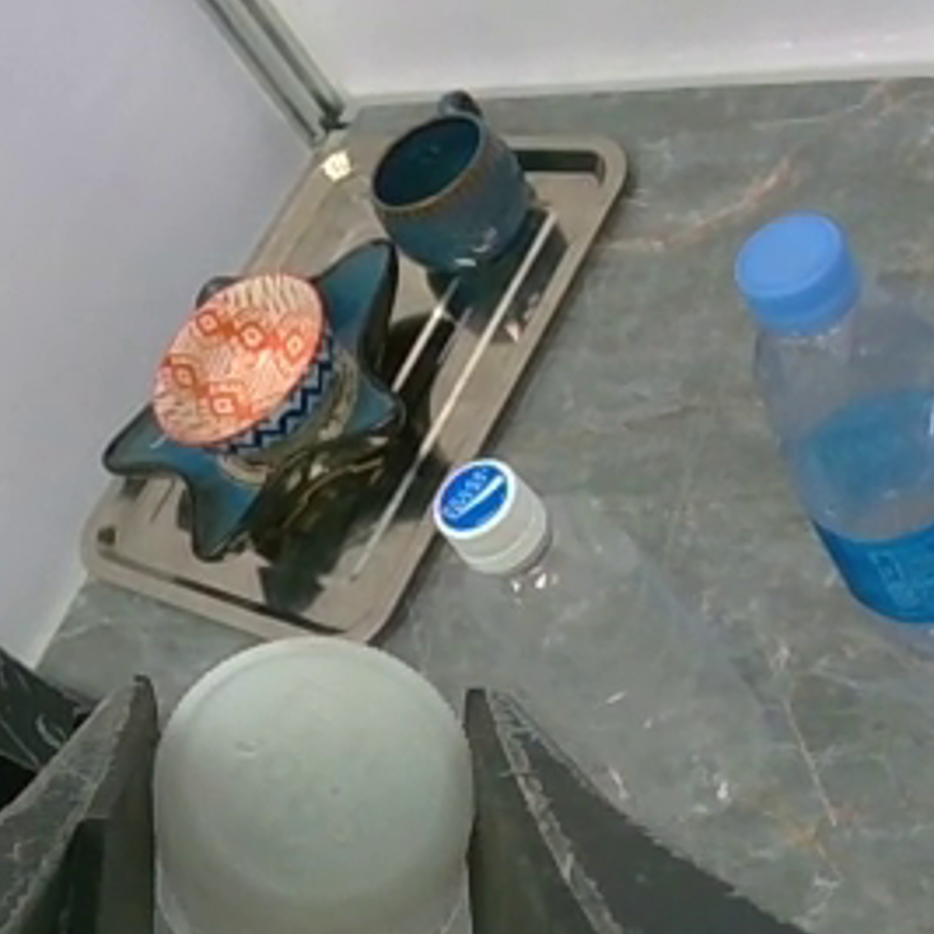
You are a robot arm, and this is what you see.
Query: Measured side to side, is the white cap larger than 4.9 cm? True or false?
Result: False
